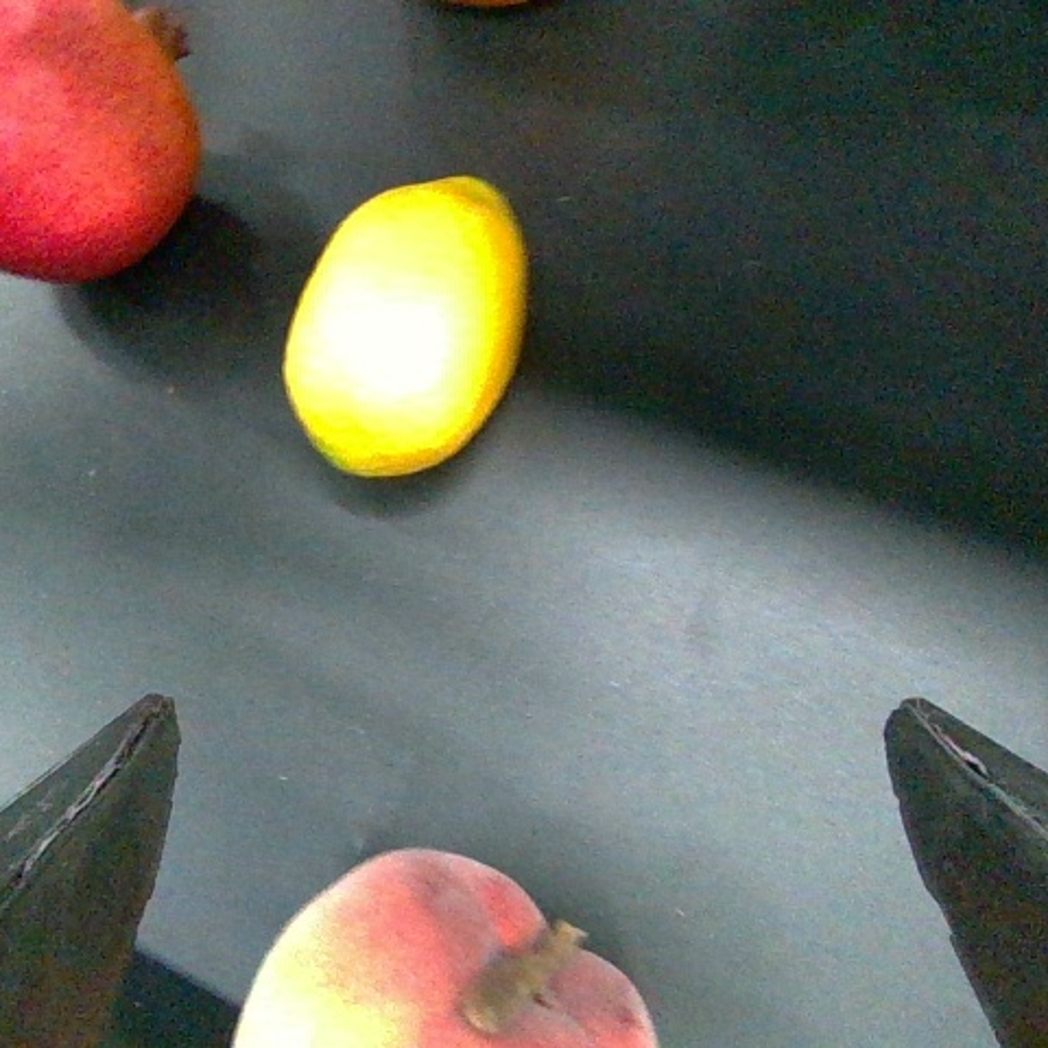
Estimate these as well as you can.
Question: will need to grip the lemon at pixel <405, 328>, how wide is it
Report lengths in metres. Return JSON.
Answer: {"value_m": 0.058}

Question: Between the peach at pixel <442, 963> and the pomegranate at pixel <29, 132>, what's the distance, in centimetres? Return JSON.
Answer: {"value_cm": 21.0}

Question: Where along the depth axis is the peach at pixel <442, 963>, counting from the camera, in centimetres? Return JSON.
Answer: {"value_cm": 15.4}

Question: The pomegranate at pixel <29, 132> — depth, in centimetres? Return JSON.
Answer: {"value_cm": 21.0}

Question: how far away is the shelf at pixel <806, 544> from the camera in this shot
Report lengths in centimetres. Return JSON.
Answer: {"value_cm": 21.8}

